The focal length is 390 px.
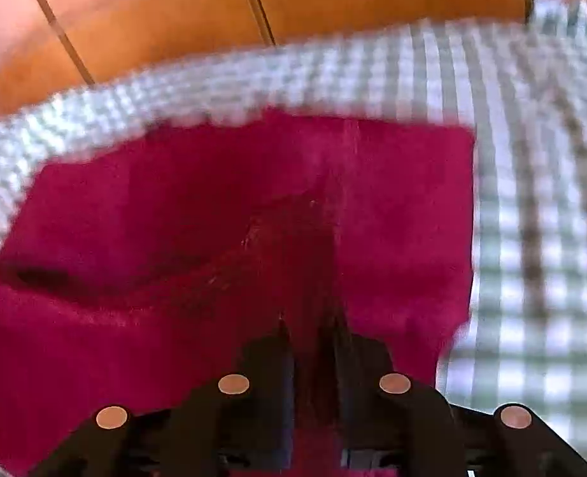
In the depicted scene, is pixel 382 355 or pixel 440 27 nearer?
pixel 382 355

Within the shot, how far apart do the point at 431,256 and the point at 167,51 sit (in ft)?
1.917

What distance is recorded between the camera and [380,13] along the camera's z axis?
471 mm

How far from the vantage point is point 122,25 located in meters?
0.560

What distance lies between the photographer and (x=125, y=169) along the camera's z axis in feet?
1.060

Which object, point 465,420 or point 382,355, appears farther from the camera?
point 382,355

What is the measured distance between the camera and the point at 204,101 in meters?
0.425

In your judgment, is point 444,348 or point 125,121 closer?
point 444,348

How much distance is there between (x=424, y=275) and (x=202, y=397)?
15.9 centimetres

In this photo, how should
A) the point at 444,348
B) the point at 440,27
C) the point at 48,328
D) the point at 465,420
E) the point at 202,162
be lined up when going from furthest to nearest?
the point at 440,27 > the point at 202,162 > the point at 48,328 > the point at 444,348 > the point at 465,420

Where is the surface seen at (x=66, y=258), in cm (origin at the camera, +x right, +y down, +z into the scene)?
(-18.8, 1.9, 28.6)

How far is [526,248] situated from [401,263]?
0.087 metres

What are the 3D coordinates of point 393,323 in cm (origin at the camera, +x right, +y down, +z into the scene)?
(5.1, 4.4, 19.7)

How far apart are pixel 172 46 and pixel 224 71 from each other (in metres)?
0.206

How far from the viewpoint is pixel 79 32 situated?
1.896 feet

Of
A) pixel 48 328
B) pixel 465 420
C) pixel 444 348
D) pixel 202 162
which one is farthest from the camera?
pixel 202 162

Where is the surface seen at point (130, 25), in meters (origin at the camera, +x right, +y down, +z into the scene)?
(-0.286, -0.358, 0.559)

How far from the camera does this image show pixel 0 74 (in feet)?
2.245

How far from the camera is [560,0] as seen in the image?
354mm

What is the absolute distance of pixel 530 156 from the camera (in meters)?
0.256

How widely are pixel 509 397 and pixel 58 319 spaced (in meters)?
0.285

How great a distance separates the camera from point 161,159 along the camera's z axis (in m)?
0.313
